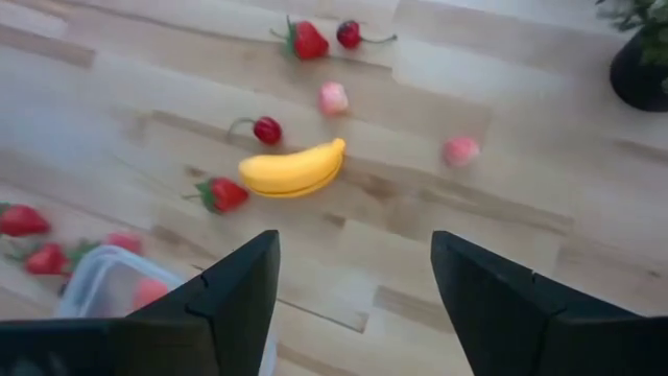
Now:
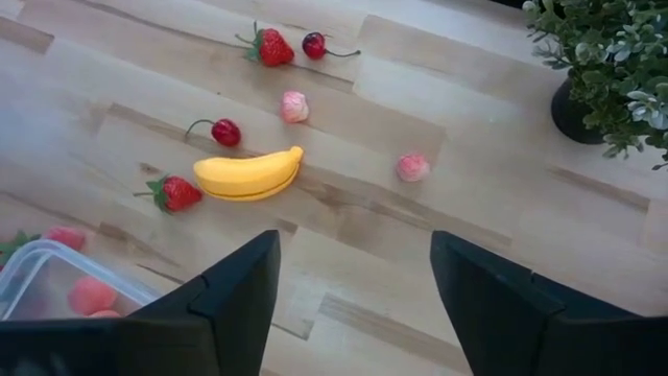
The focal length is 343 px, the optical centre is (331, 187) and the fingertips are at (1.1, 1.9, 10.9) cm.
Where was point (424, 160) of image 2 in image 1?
[472, 142]
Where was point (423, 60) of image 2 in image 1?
[462, 38]
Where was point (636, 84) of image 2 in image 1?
out of view
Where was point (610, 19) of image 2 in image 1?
out of view
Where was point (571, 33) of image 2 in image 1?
out of view
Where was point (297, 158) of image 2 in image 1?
[340, 150]
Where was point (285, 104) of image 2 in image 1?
[324, 97]
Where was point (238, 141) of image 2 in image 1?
[279, 137]
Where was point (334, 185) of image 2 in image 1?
[379, 175]
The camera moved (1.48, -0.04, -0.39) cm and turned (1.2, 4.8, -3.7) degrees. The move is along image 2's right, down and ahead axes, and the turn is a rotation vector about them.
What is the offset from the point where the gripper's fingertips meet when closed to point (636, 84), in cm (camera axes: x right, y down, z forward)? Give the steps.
Same point in image 1: out of view, so can't triangulate
Depth ≈ 16.3 cm
Right of the camera ≈ 14.7 cm
Down from the camera ≈ -5.0 cm
Offset = (right, down, depth) − fingertips = (14.7, -5.0, 16.3) − (1.1, 1.9, 10.9) = (13.6, -6.9, 5.4) cm
Between the fingers? no
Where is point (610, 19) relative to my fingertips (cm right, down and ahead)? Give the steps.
Same point in image 1: out of view, so can't triangulate
Depth ≈ 17.9 cm
Right of the camera ≈ 14.7 cm
Down from the camera ≈ -8.9 cm
Offset = (right, down, depth) − fingertips = (14.7, -8.9, 17.9) − (1.1, 1.9, 10.9) = (13.6, -10.8, 7.0) cm
Between the fingers? no
